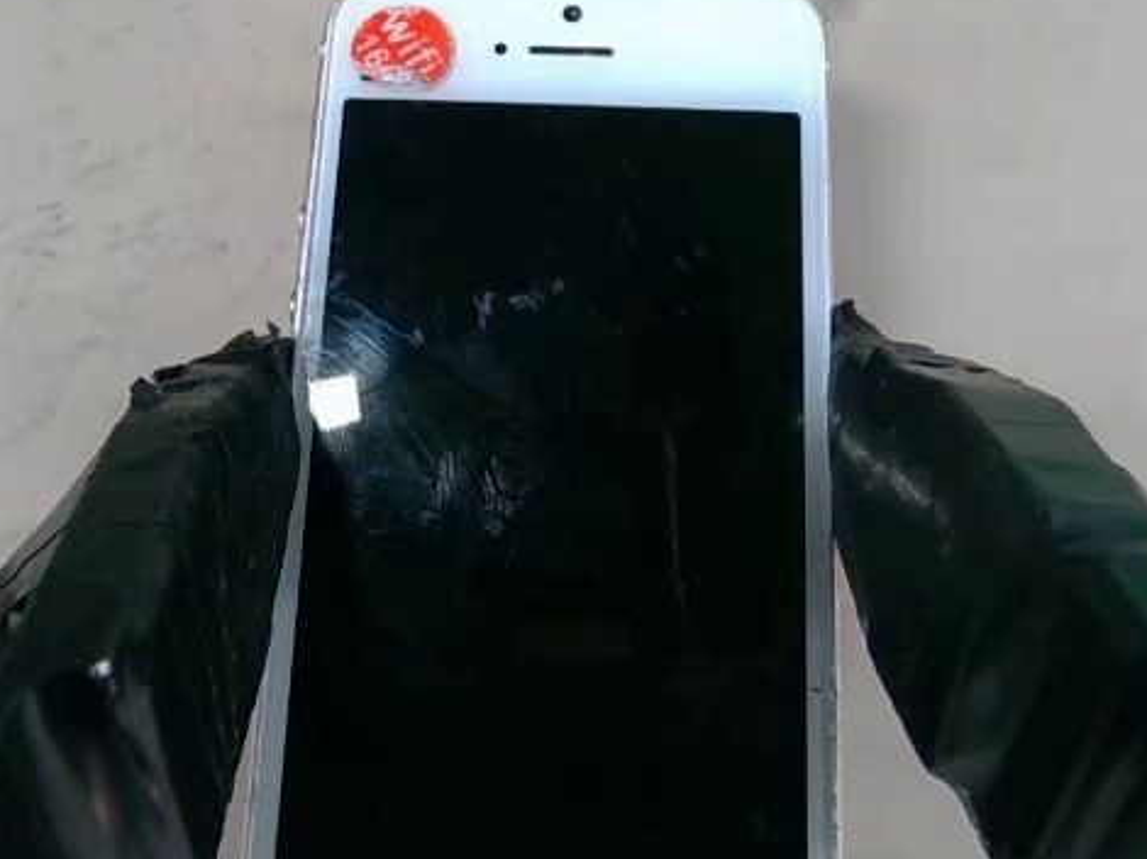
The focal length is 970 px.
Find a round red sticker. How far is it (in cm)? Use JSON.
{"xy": [406, 42], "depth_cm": 10.5}
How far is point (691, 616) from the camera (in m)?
0.092
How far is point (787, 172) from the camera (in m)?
0.100
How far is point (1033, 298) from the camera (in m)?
0.115
